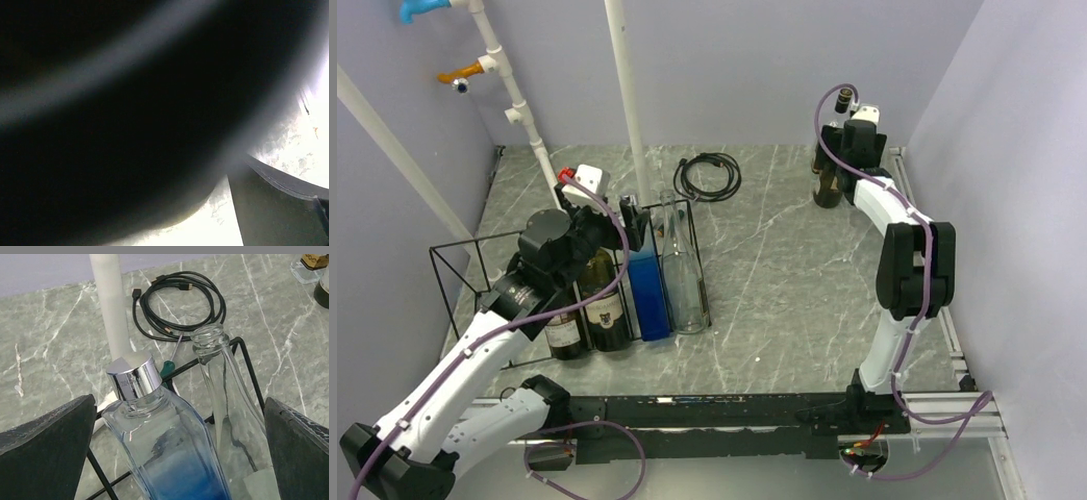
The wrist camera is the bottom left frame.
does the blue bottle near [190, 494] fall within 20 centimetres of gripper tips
Yes.
